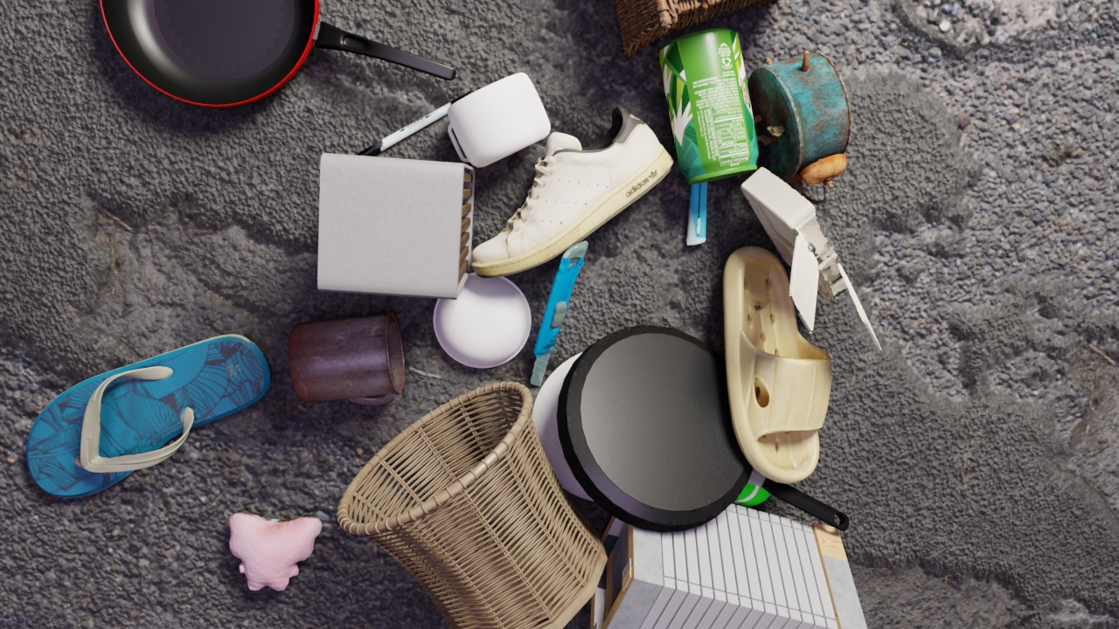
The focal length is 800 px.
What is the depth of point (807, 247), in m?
0.776
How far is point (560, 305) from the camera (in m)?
0.856
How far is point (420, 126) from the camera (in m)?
0.857
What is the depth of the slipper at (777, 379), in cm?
85.1
